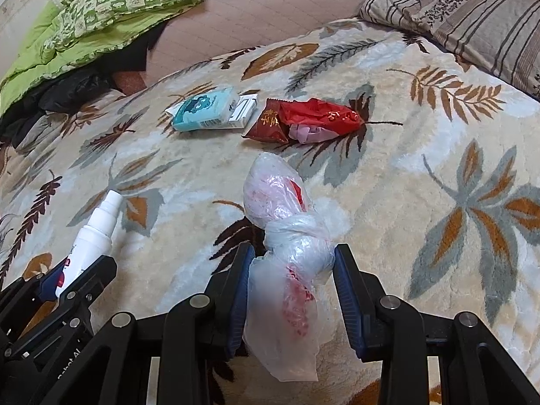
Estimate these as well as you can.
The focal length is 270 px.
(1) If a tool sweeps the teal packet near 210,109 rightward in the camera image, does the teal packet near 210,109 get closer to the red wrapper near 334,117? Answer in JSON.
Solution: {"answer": "yes"}
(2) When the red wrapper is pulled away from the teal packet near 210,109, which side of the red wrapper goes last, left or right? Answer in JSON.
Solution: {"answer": "left"}
